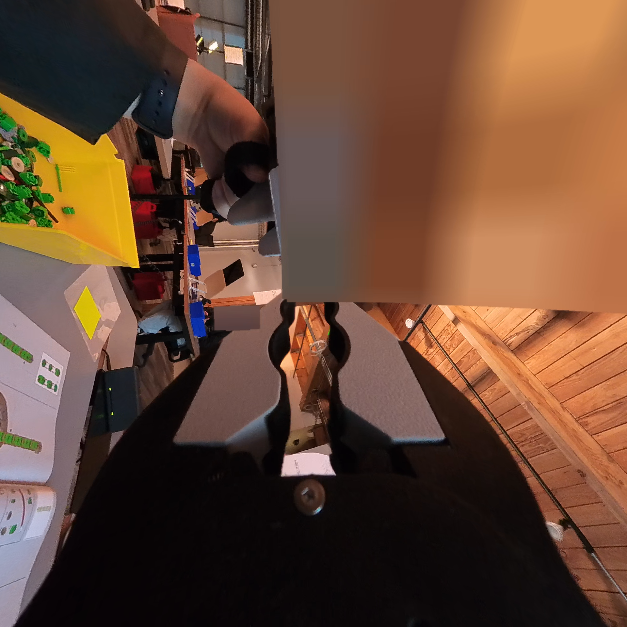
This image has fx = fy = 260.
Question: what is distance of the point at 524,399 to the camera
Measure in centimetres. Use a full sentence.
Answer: From where the picture was taken, the point at 524,399 is about 213.0 centimetres away.

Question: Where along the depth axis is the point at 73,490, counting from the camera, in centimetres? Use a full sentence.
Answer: The point at 73,490 lies at roughly 41.3 centimetres from the camera.

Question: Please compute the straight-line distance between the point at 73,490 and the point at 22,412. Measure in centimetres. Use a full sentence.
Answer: Measured point to point, the point at 73,490 and the point at 22,412 are 18.1 centimetres apart.

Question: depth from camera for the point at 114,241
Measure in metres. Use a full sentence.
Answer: The point at 114,241 has a depth from the camera of 0.513 metres.

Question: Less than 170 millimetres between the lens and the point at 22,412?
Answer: no

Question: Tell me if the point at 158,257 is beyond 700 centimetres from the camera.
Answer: no

